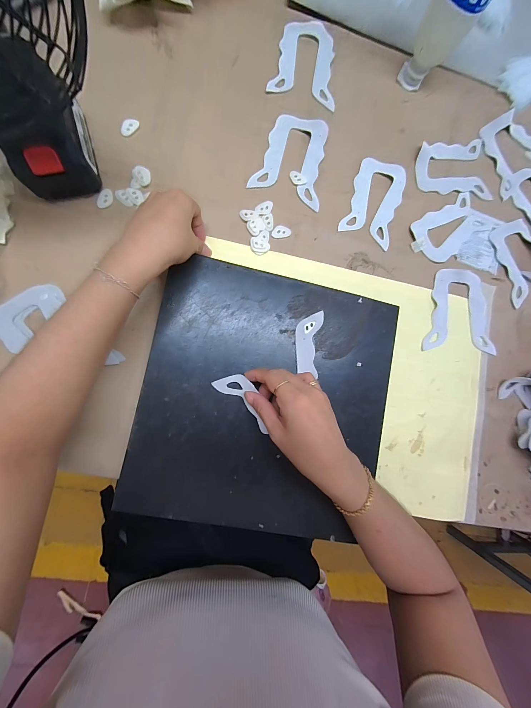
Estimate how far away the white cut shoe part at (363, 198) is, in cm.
37.3
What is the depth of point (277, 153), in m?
0.35
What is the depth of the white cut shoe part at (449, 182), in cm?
39.5
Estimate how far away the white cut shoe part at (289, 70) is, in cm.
37.9
